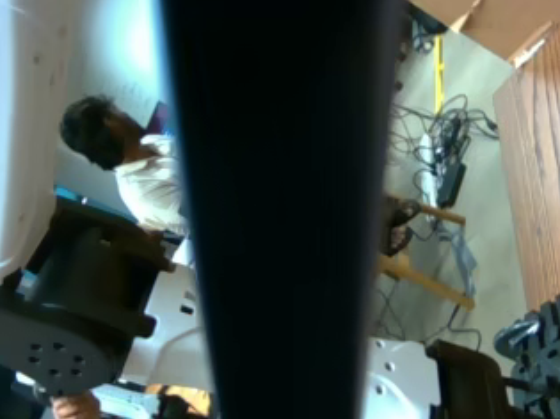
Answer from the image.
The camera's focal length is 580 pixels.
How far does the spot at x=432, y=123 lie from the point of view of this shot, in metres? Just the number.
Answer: 2.943
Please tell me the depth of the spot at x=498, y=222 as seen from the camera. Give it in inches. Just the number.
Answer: 86.1
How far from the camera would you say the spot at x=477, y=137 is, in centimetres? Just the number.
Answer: 260.0
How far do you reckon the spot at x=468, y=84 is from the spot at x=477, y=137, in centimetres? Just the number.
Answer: 40.5
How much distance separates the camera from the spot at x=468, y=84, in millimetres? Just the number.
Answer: 2864
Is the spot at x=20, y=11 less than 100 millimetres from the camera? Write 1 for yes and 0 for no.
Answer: 0
